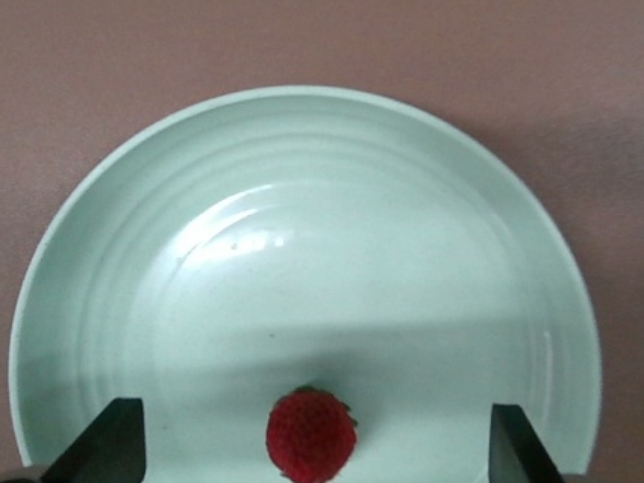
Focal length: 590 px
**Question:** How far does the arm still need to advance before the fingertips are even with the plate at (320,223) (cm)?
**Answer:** Approximately 5.6 cm.

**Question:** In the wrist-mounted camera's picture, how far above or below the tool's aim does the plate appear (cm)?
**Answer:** 5.4 cm up.

